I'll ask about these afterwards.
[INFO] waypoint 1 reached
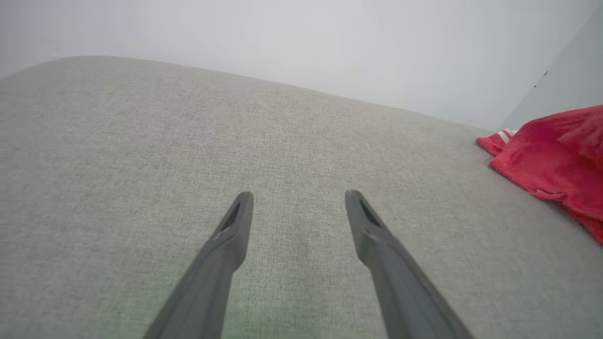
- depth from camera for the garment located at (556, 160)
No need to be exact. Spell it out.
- twenty-five centimetres
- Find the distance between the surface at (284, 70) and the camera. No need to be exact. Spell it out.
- fifty-one centimetres
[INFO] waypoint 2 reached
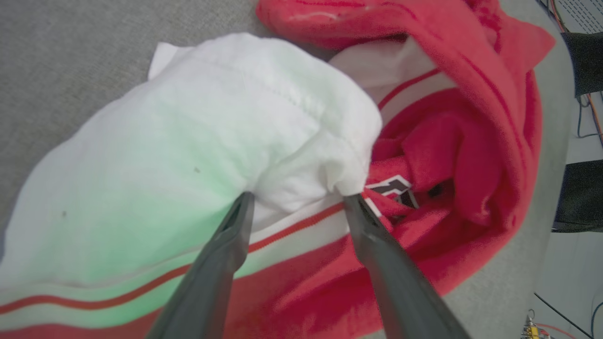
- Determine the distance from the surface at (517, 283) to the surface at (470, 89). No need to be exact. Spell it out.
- twenty-five centimetres
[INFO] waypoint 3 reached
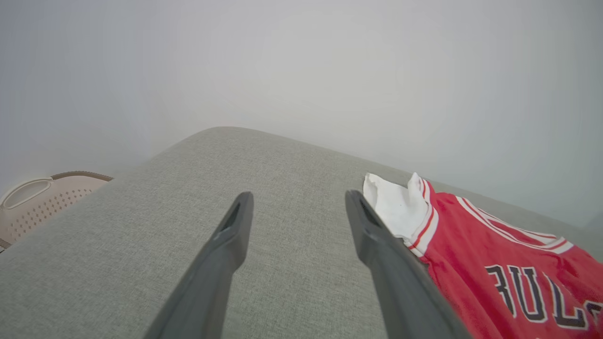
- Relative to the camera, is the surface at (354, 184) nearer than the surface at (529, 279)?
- no
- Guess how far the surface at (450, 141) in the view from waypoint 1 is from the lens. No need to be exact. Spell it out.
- thirty-two centimetres
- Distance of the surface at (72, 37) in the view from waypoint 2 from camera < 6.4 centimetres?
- no
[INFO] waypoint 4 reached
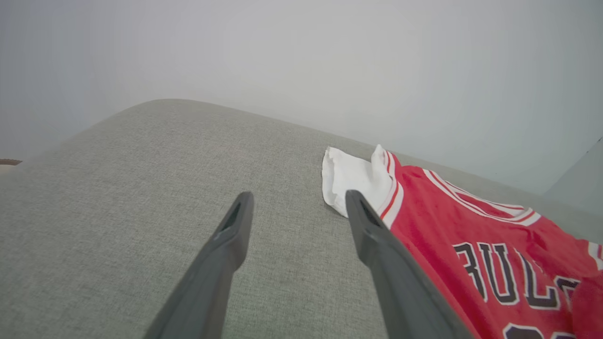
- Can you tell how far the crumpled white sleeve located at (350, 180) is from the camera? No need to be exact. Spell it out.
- twenty-nine centimetres
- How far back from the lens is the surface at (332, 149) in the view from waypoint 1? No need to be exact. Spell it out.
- twenty-four centimetres
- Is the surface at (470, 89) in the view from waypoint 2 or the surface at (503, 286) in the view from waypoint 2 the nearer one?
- the surface at (470, 89) in the view from waypoint 2
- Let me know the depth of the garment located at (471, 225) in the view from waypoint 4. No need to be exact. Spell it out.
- twenty-six centimetres
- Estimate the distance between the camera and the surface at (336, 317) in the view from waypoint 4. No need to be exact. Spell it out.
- seventeen centimetres
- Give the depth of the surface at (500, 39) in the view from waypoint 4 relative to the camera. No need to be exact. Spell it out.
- forty-four centimetres
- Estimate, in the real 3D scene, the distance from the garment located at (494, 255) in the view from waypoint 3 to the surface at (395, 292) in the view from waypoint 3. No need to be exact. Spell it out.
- thirty centimetres
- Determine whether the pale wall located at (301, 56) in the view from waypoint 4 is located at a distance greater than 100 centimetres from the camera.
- no
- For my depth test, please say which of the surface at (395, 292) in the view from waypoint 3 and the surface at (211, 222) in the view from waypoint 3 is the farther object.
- the surface at (211, 222) in the view from waypoint 3
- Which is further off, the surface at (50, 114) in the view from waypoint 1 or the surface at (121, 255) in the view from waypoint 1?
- the surface at (50, 114) in the view from waypoint 1
